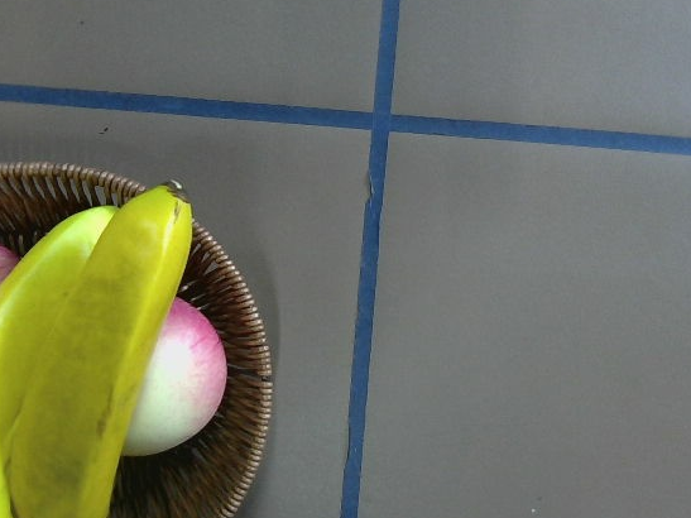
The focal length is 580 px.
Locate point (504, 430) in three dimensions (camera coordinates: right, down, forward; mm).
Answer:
(96, 103, 352)

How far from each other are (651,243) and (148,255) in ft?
0.935

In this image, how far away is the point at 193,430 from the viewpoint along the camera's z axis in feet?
0.934

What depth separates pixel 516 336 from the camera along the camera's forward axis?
35.0 centimetres

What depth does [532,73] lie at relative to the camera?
1.120ft

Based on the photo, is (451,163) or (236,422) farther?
(451,163)

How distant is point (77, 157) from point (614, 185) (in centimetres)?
31.4

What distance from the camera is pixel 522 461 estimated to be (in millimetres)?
353

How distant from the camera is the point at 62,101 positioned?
334 mm

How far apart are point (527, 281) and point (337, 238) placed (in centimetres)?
11.5

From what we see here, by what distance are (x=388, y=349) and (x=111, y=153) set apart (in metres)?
0.198

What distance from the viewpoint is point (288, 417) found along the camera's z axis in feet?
1.139

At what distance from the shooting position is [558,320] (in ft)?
1.148

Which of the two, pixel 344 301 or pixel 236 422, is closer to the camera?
pixel 236 422

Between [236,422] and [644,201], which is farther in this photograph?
[644,201]

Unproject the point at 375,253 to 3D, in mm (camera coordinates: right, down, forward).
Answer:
(18, -3, 344)

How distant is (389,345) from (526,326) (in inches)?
3.24

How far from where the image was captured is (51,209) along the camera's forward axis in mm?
315

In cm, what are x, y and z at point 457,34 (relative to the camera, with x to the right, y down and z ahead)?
(6.5, -13.0, 33.9)

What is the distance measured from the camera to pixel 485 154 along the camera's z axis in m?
0.343

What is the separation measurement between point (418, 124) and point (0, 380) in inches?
9.77
